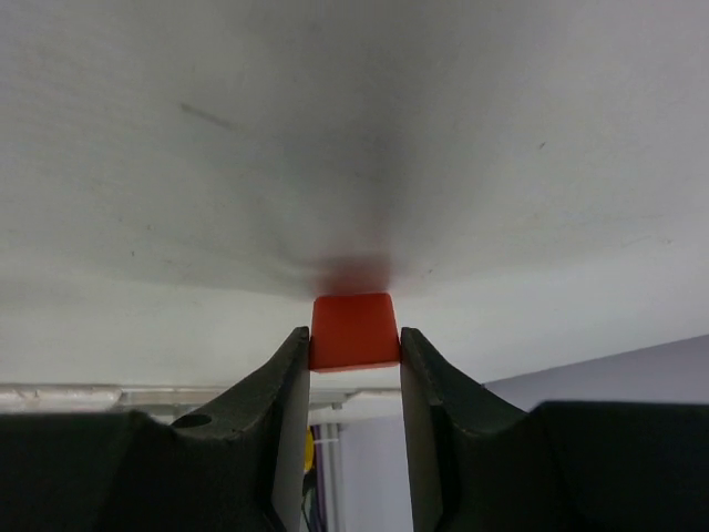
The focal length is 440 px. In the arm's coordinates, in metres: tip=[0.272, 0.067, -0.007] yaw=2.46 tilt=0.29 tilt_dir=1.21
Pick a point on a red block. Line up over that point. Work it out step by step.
Red block: at (352, 330)
Spot straight below the gripper: (356, 299)
Error right in the image ≈ -0.002 m
Error up in the image ≈ 0.014 m, ignoring height (the point only appears below the landing spot because of the viewpoint)
Image right, in the arm's axes = (cos(yaw), sin(yaw)) = (cos(2.46), sin(2.46)) = (-0.777, 0.630)
Image up, in the arm's axes = (-sin(yaw), cos(yaw)) = (-0.630, -0.777)
Move = error right · image right + error up · image up = -0.002 · (-0.777, 0.630) + 0.014 · (-0.630, -0.777) = (-0.007, -0.012) m
Goal = tip + move = (0.272, 0.067) + (-0.007, -0.012) = (0.265, 0.055) m
Distance to move = √((-0.007)² + (-0.012)²) = 0.014 m
Already lined up (within 0.02 m)? 0.014 < 0.02, so yes
